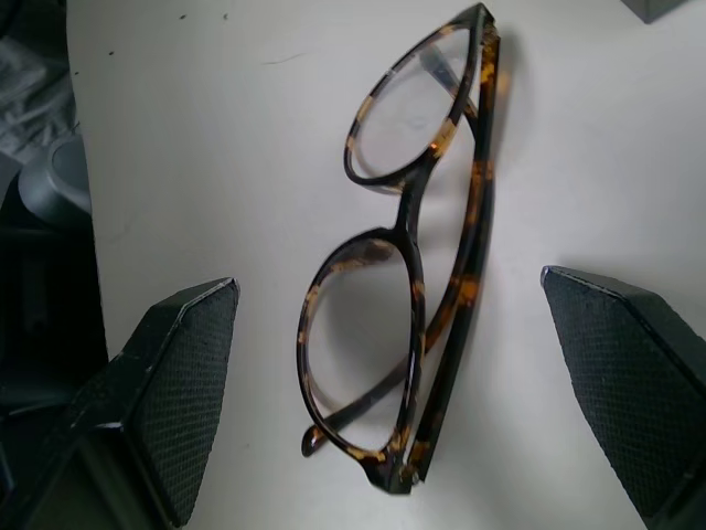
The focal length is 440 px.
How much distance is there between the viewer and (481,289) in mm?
117

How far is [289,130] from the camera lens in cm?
15.9

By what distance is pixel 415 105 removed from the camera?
0.142m

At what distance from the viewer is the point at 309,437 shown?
11.6cm

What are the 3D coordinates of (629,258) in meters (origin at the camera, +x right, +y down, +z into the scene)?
(0.070, -0.002, 0.106)

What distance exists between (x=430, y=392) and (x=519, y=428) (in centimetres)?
2.2

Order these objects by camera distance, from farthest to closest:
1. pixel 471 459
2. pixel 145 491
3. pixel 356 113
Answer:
1. pixel 356 113
2. pixel 471 459
3. pixel 145 491

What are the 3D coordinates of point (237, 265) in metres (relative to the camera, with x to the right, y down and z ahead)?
(-0.037, 0.000, 0.148)

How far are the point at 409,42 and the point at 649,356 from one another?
4.97 inches

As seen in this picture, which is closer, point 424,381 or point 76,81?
point 424,381

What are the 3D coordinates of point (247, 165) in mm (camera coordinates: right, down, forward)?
(-37, -37, 161)

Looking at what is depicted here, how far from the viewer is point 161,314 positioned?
0.236 feet

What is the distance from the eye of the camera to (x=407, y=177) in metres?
0.117

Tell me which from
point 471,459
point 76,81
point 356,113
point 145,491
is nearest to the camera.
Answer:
point 145,491

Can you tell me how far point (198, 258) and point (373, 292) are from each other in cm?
6.7

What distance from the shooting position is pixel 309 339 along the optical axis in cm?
13.0

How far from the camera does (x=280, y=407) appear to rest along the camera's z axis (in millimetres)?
126

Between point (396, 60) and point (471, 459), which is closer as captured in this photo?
point (471, 459)

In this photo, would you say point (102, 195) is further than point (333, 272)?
Yes

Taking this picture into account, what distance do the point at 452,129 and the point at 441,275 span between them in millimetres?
40

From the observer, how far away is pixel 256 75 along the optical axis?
0.569ft

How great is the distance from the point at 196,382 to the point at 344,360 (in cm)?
5.6

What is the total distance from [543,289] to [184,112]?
0.509 ft
